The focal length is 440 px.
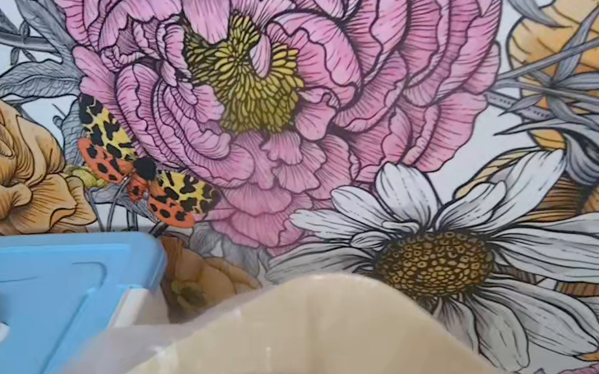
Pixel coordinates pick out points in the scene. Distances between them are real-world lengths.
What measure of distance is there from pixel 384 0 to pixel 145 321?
288 millimetres

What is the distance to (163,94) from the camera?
375 mm

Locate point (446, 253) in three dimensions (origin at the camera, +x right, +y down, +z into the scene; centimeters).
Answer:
(13.0, 5.7, 39.5)

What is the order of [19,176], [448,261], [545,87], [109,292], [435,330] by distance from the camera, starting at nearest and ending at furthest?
[435,330], [545,87], [109,292], [448,261], [19,176]

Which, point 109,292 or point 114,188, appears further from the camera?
point 114,188

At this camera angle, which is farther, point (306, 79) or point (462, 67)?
point (306, 79)

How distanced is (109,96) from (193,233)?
0.498 ft

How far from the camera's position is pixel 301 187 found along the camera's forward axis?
1.297 ft

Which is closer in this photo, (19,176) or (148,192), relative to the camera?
(148,192)

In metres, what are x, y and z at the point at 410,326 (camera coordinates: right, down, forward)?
(0.049, 0.059, 0.194)

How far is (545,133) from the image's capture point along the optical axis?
319 millimetres

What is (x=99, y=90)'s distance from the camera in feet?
1.272

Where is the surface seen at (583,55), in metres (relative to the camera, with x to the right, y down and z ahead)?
(0.171, -0.072, 0.289)

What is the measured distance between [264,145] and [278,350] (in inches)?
7.62

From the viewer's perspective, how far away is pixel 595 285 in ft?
1.234

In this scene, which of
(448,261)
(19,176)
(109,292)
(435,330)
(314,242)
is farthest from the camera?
(19,176)

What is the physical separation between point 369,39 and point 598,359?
359 mm

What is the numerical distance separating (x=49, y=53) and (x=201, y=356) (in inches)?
11.89

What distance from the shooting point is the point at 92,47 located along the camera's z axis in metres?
0.366

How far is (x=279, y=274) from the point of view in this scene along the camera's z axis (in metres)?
0.465

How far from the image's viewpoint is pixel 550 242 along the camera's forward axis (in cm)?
36.5

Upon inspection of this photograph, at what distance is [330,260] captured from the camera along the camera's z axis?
436 millimetres

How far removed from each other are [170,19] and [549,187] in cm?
30.5
